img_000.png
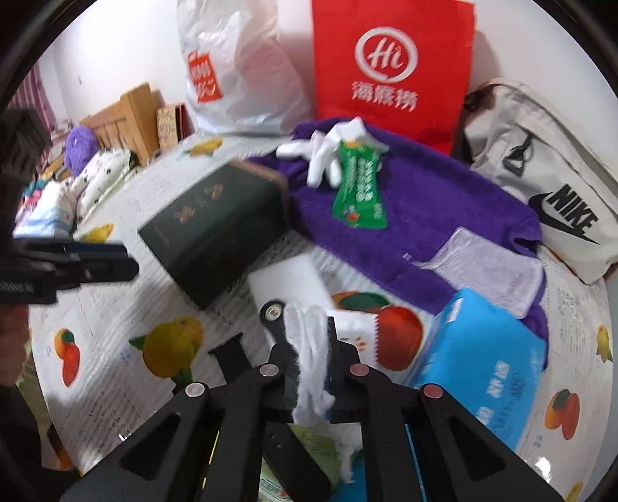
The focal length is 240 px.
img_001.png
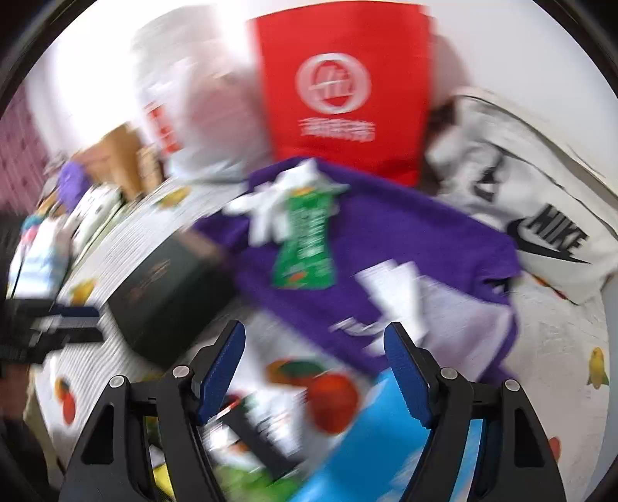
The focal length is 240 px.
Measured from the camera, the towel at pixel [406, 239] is 10.2 inches away.
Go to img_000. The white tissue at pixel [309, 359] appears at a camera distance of 3.7 inches.
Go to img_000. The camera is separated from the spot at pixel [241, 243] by 7.1 inches.
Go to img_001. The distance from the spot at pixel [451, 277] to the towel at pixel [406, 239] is 2.7 inches.
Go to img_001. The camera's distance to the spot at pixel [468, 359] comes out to 5.5 inches.
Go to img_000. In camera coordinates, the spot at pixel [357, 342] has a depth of 5.5 inches.
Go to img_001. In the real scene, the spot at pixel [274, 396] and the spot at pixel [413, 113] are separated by 12.3 inches, point to point.
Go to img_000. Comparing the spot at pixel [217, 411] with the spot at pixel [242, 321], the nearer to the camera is the spot at pixel [217, 411].
